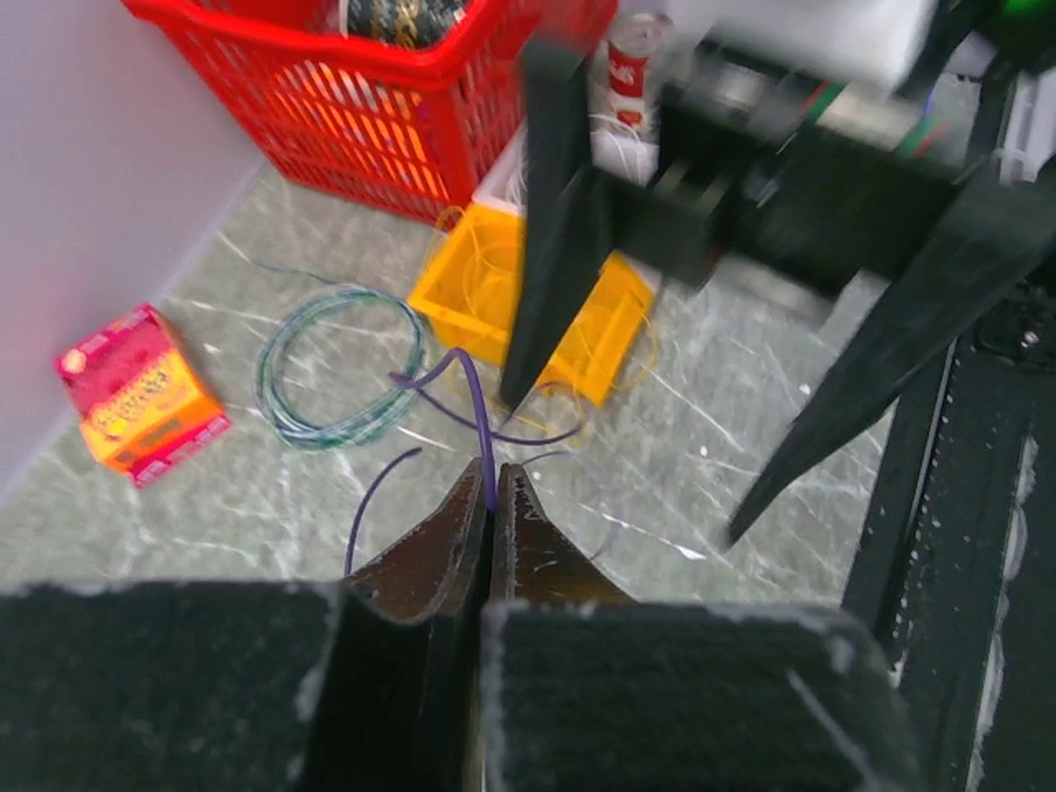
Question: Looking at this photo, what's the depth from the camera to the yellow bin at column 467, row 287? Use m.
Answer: Around 0.614 meters.

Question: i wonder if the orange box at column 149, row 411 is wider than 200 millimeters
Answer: No.

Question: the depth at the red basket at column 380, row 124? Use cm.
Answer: Around 53.3 centimeters.

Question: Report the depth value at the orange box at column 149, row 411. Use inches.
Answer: Around 22.6 inches.

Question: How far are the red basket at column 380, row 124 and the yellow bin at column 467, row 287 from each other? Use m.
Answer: Around 0.160 meters.

